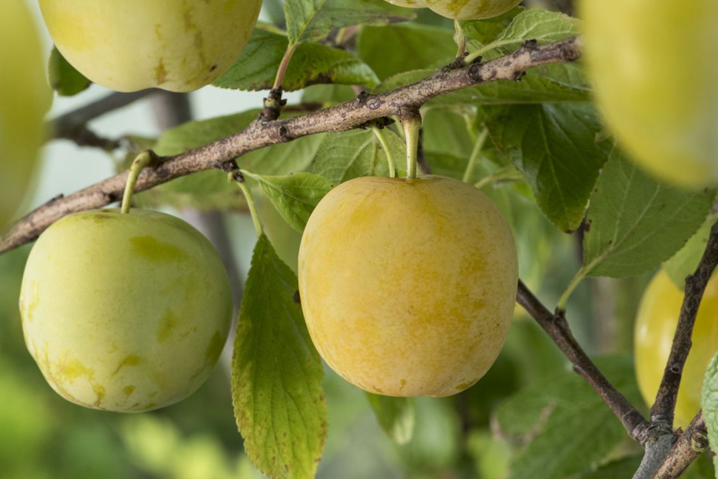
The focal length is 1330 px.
Q1. How far is the twig at x=584, y=364 from where the picture was taken?
(A) 5.0 inches
(B) 15.4 inches
(C) 10.6 inches
(D) 7.2 inches
A1. C

